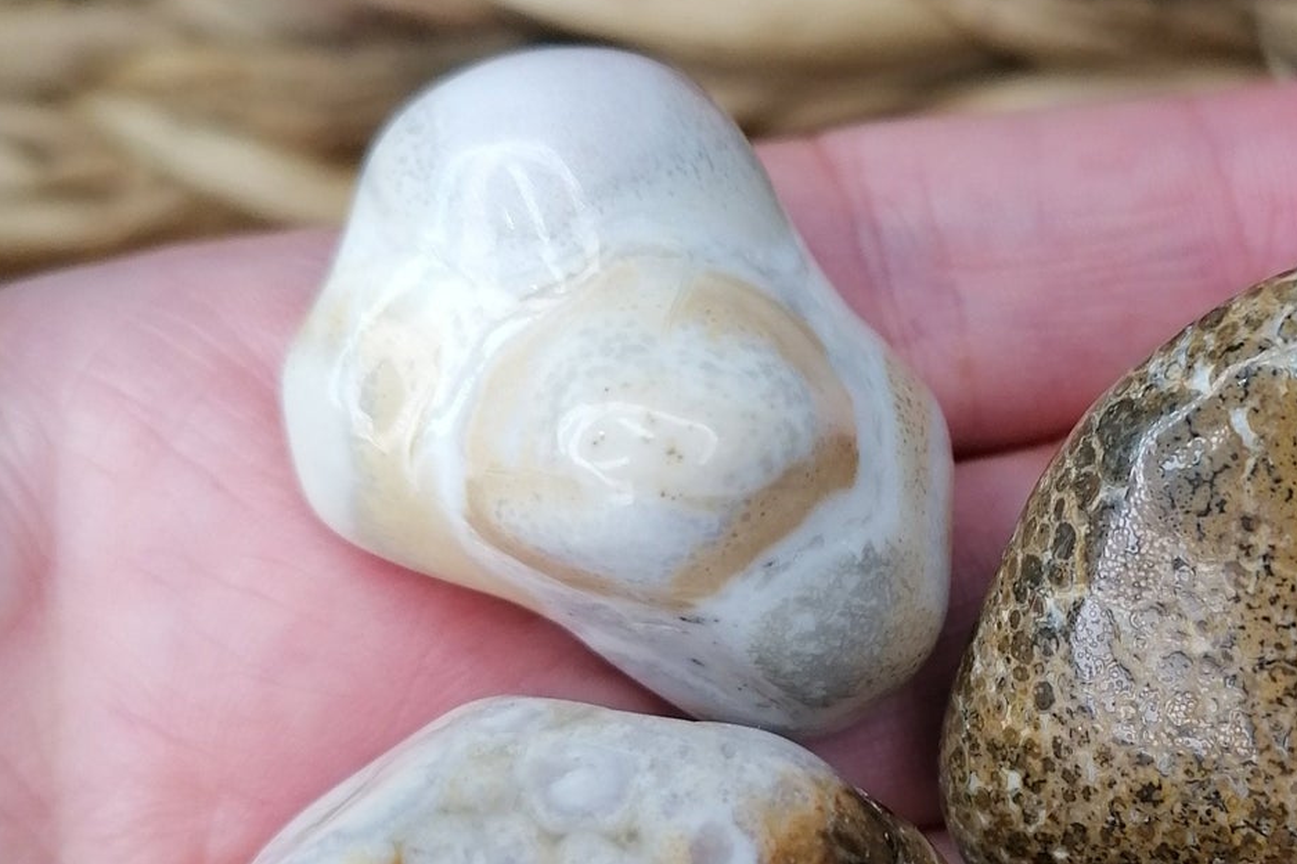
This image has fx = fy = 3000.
Camera distance of the white tumbled stone at (x=620, y=396)? Answer: 133 mm
Ranking point (x=247, y=292) and point (x=1192, y=453) by distance from the camera, which comes out farther? Answer: point (x=247, y=292)
depth from camera for point (x=96, y=21) Answer: 183 mm
distance from camera to point (x=1099, y=331)? Answer: 163 mm
How far is the white tumbled stone at (x=620, y=396) to point (x=96, y=21)? Answer: 68 mm
